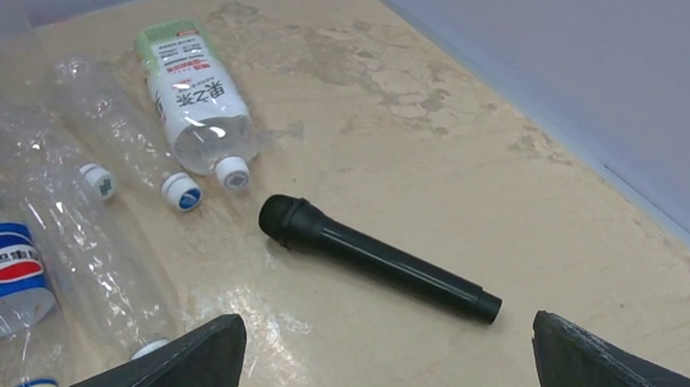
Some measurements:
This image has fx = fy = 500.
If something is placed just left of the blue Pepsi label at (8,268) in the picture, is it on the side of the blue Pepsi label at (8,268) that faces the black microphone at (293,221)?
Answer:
no
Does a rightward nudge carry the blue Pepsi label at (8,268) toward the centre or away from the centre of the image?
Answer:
toward the centre
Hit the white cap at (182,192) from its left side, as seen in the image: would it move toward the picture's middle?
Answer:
yes
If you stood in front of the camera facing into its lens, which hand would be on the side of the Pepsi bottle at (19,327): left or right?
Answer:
right
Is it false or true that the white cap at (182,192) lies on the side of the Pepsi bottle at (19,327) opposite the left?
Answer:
true
